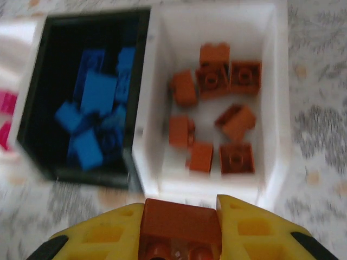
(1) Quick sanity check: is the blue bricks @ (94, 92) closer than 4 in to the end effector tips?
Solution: no
